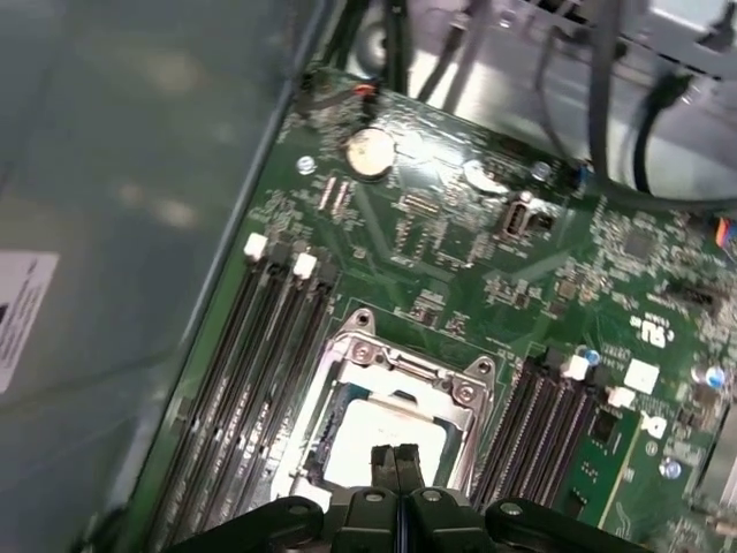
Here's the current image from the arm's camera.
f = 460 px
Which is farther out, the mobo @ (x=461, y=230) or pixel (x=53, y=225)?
The mobo @ (x=461, y=230)

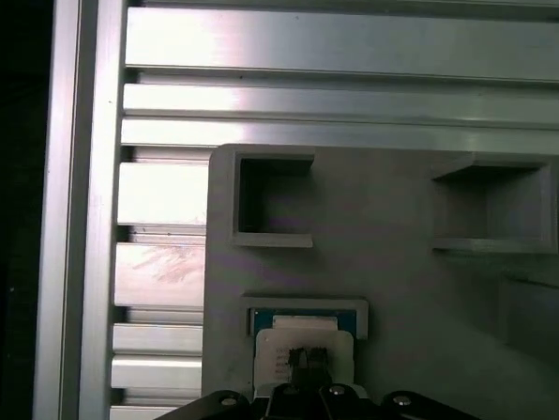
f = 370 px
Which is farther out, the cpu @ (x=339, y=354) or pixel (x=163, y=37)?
Pixel (x=163, y=37)

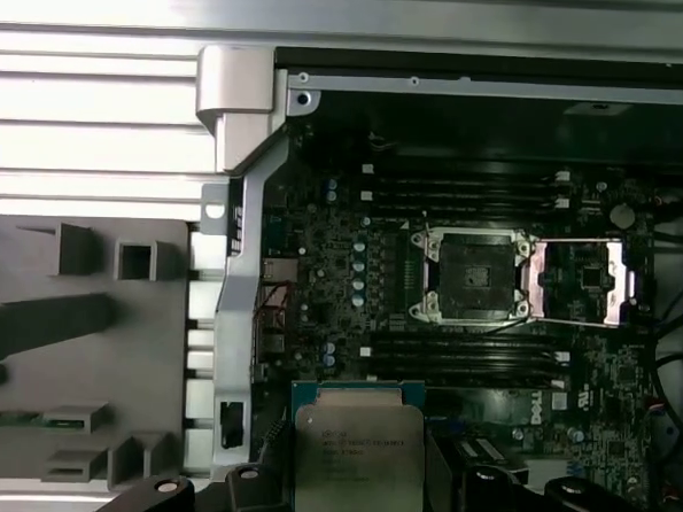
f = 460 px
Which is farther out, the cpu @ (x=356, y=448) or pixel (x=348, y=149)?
Pixel (x=348, y=149)

